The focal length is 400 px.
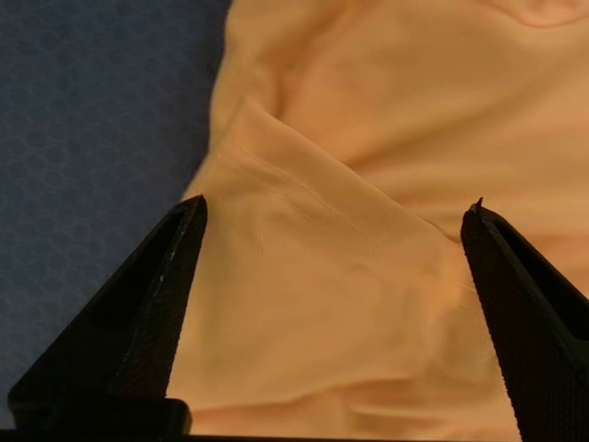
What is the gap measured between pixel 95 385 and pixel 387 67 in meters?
0.120

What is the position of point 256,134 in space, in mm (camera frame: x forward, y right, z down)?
(130, -12, -28)

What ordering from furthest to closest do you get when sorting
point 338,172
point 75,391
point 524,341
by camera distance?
point 338,172 → point 524,341 → point 75,391

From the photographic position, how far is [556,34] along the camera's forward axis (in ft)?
0.422

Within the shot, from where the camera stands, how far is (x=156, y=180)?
0.149m

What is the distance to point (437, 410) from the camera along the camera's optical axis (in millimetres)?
153

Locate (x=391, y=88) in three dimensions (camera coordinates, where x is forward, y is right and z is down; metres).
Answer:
(0.133, 0.032, -0.044)

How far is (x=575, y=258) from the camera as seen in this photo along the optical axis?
0.466ft

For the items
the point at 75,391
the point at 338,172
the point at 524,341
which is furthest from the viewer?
the point at 338,172

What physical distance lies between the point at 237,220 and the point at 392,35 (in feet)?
0.260

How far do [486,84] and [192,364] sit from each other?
0.458ft

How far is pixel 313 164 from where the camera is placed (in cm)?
13.2

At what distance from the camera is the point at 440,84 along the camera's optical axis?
0.133 metres

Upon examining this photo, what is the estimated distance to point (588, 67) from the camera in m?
0.133

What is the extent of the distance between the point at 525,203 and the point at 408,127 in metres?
0.050

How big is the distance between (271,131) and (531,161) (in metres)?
0.092

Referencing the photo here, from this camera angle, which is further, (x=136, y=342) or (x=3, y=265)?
(x=3, y=265)

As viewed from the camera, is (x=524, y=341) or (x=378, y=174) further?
(x=378, y=174)

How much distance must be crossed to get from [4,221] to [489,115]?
0.589 feet

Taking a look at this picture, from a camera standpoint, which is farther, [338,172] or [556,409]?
[338,172]

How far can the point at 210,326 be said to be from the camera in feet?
0.459

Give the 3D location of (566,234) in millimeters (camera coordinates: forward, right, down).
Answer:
(139, 97, 5)

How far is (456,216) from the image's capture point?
0.140 meters
